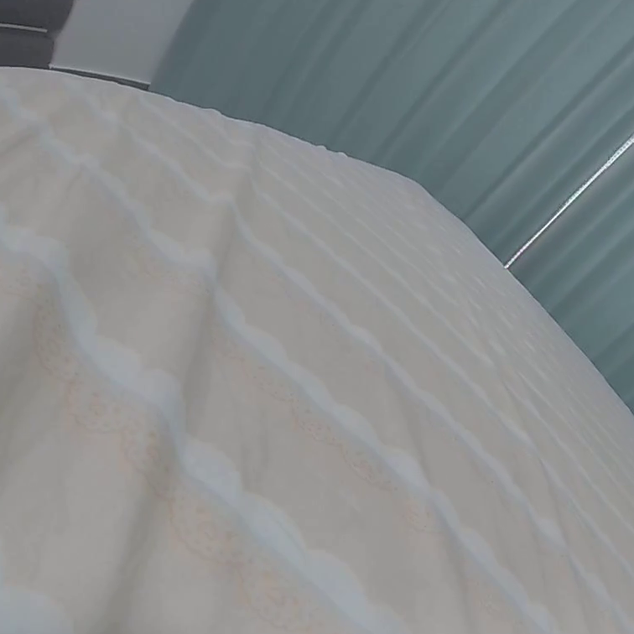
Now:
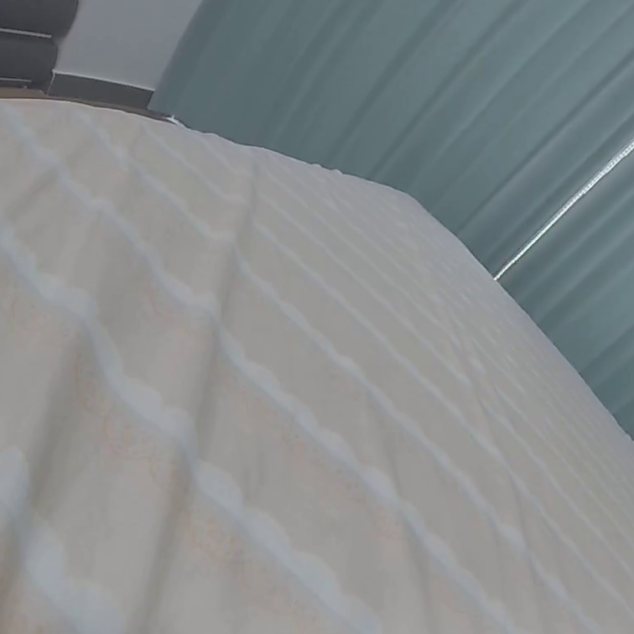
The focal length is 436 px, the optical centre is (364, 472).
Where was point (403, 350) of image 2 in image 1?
[421, 326]
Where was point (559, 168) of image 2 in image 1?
[567, 154]
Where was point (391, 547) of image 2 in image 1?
[422, 543]
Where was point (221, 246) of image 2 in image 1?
[219, 208]
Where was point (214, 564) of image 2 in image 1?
[203, 567]
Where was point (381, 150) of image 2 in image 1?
[385, 139]
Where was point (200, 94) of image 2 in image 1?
[198, 87]
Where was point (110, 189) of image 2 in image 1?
[95, 148]
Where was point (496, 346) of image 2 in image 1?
[513, 331]
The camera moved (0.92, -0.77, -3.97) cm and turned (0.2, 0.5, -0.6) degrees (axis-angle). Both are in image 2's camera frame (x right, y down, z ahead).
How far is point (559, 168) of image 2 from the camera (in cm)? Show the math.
Match in image 1: (567, 154)
Lens distortion: too large to triangulate
Depth by eye ≈ 111.5 cm
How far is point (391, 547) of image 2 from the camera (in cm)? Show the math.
Match in image 1: (422, 543)
Lens distortion: small
Corrected for the turn = (422, 543) rotated by (-0.2, -0.5, 0.6) degrees = (417, 545)
Disparity in x = 417 - 391 = 26 px
Pixels from centre = 417 - 364 = 53 px
Depth = (focal length * move right - pixels from centre * move ahead) / disparity = (436 * 0.92 - 53 * (-3.97)) / 26 = (401.12 - (-210.41)) / 26 = 611.53 / 26 = 23.5 cm
